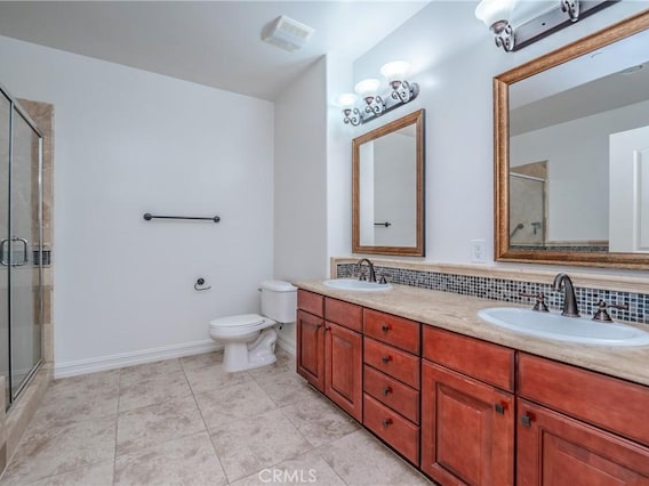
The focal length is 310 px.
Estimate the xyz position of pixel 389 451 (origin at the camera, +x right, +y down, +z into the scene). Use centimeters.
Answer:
(32, 103, 156)

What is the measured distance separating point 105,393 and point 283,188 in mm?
2146

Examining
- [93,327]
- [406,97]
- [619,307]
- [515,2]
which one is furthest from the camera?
[93,327]

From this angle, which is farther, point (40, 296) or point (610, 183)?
point (40, 296)

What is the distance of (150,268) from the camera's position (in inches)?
105

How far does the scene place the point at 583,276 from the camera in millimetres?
1288

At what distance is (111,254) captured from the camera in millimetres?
2502

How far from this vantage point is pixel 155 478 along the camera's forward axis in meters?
1.37

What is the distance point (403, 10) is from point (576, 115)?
1.24 metres

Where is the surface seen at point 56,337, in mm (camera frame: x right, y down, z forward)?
(-2036, 716, 2304)

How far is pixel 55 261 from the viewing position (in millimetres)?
2300

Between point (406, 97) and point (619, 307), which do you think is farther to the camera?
point (406, 97)

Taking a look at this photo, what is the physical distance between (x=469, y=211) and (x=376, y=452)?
4.35ft

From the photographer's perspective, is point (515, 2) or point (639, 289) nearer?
point (639, 289)

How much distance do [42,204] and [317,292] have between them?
2140mm

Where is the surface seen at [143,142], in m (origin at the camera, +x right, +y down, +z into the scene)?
(-1.54, -0.86, 2.61)

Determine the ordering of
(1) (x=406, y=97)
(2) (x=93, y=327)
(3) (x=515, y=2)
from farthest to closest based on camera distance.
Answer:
(2) (x=93, y=327)
(1) (x=406, y=97)
(3) (x=515, y=2)

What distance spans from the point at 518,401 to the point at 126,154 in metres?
3.00

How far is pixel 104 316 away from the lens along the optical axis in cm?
247

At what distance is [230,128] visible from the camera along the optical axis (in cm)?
302

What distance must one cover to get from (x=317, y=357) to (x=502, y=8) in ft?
6.66

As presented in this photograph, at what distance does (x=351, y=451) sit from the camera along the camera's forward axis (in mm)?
1569

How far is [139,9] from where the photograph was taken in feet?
6.35
